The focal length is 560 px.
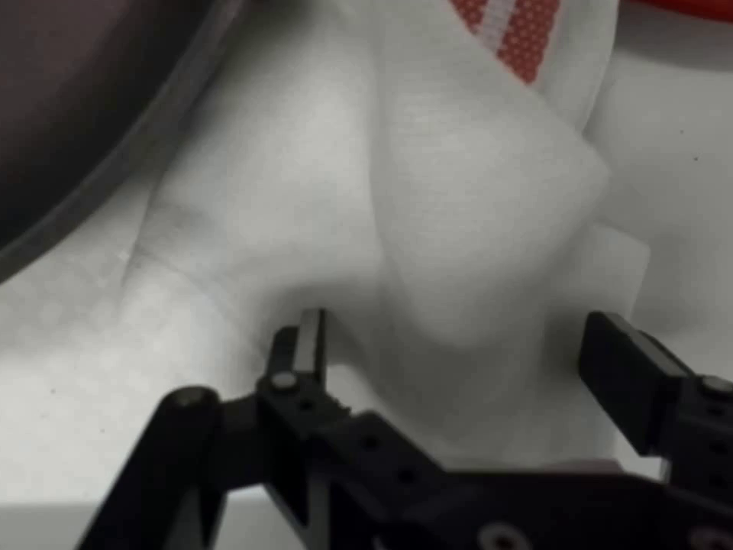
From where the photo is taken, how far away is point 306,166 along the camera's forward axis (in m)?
0.155

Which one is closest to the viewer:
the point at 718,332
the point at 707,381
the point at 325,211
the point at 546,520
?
the point at 546,520

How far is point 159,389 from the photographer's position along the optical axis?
185 mm

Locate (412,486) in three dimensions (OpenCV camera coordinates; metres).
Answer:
(0.007, 0.032, 0.084)

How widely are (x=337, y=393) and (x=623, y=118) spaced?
0.117 m

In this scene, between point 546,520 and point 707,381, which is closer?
point 546,520

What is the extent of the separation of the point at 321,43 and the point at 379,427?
9.9 centimetres

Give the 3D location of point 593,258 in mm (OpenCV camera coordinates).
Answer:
(66, -5, 164)

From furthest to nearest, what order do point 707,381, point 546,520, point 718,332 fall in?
point 718,332
point 707,381
point 546,520

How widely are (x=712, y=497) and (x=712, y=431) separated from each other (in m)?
0.020

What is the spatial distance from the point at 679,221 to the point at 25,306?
0.207 metres

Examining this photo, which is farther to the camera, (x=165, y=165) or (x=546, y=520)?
(x=165, y=165)

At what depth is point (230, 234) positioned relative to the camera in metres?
0.158

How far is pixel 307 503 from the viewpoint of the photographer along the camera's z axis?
10.7 cm

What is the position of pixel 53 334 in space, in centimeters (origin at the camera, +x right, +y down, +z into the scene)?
(-10.2, 1.9, 18.0)

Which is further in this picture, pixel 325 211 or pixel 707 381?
pixel 325 211

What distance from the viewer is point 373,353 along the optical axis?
164mm

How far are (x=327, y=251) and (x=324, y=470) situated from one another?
7.4 cm

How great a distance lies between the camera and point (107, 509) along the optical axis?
3.22 inches

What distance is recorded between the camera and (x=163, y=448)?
0.312 feet

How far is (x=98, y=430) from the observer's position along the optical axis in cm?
18.8

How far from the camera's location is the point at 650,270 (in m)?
0.177
